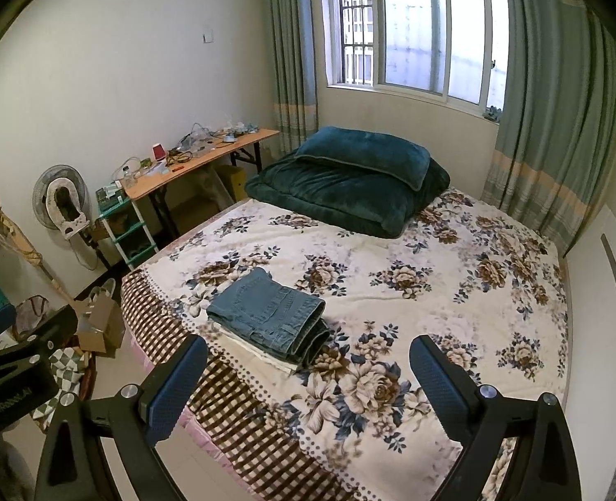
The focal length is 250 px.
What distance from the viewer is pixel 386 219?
1017 mm

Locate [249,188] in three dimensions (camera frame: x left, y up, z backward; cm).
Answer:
(33.8, 36.2, -141.8)

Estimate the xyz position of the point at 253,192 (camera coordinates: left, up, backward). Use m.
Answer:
(0.306, 0.329, -1.389)

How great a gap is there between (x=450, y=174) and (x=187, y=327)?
1784mm

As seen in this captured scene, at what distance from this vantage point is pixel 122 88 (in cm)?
110.7

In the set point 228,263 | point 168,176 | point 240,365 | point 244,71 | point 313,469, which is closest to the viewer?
point 313,469

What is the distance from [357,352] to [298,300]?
23.9 centimetres

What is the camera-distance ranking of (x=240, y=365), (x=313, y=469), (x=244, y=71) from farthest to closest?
(x=244, y=71) → (x=240, y=365) → (x=313, y=469)

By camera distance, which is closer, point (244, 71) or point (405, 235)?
point (405, 235)

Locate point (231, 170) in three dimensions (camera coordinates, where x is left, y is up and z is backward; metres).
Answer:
(0.608, 0.651, -1.917)

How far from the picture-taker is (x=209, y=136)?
5.486 ft

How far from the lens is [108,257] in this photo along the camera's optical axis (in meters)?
1.455

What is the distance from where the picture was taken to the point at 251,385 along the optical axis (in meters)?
0.621

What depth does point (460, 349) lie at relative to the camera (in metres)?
0.673

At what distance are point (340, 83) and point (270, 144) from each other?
910mm

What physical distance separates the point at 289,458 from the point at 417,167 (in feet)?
4.056

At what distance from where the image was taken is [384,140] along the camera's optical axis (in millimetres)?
1178

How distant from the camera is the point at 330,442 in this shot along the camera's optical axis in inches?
19.54

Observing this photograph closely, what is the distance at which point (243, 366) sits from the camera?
26.05 inches

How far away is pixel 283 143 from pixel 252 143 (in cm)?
70.1

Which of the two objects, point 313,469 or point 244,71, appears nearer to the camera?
point 313,469

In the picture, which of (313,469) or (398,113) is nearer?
(313,469)

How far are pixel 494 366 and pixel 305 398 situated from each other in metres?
0.625
